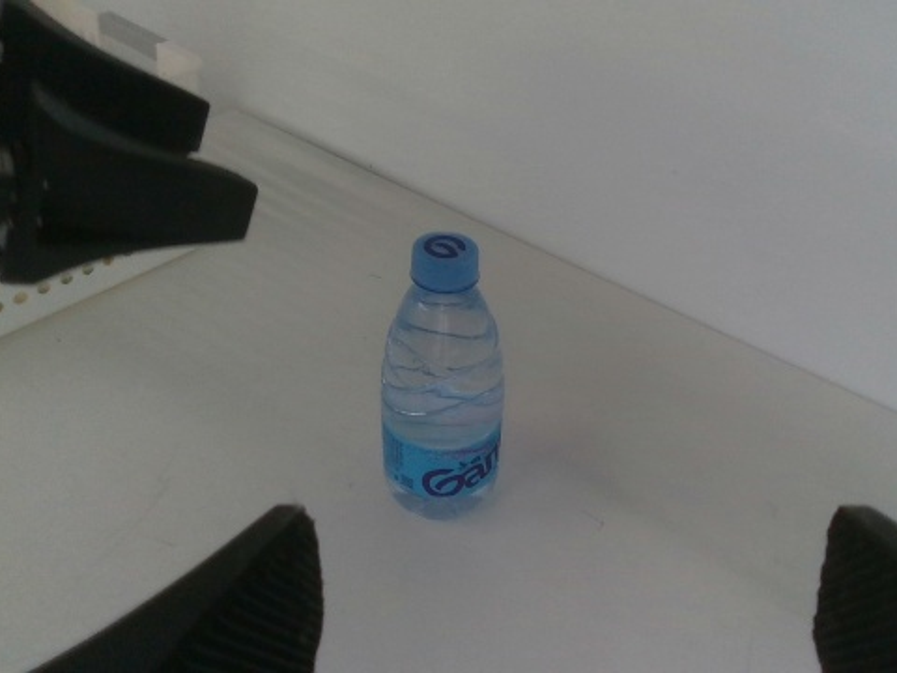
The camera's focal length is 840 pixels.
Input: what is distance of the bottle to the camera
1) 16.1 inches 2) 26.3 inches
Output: 1
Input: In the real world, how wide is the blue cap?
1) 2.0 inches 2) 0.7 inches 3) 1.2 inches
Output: 3
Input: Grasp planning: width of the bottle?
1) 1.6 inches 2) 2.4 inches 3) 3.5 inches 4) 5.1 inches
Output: 2
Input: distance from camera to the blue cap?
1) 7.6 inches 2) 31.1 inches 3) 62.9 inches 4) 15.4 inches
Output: 4
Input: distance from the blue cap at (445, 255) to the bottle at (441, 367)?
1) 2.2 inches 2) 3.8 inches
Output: 1
